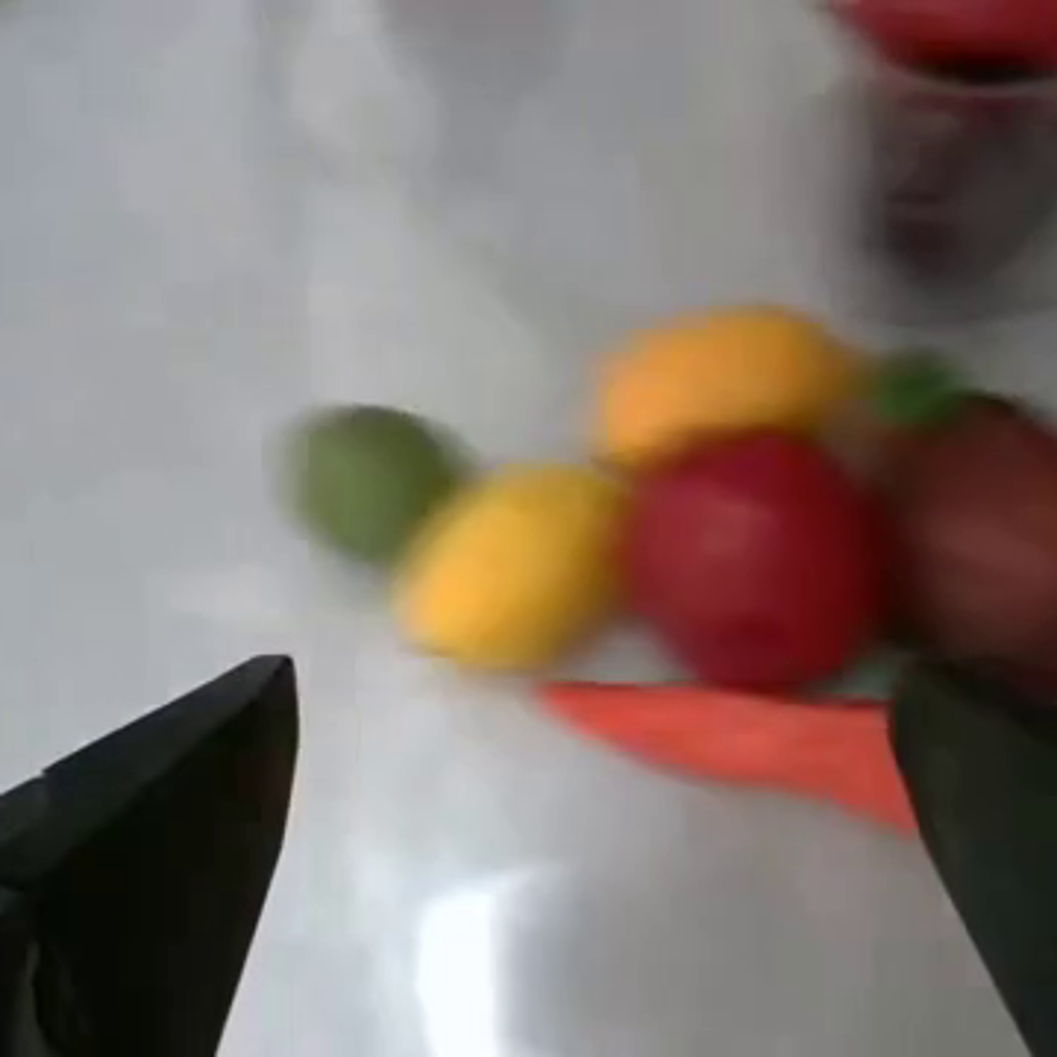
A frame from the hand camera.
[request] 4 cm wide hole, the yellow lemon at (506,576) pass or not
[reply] No.
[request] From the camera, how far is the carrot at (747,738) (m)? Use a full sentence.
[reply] The estimated depth of the carrot at (747,738) from the camera is 0.242 m.
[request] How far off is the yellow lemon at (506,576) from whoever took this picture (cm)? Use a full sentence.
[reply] From the lens, the yellow lemon at (506,576) is about 24.6 cm away.
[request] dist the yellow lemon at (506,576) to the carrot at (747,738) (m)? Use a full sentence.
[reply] The Euclidean distance from the yellow lemon at (506,576) to the carrot at (747,738) measures 0.074 m.
